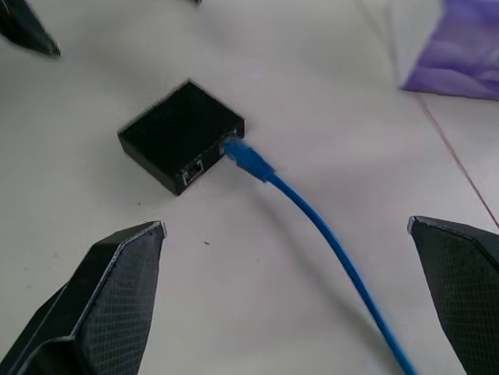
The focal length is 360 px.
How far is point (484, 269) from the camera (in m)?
0.070
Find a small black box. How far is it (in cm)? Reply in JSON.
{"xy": [176, 136], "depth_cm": 19.5}
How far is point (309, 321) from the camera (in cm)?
17.0
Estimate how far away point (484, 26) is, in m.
0.202
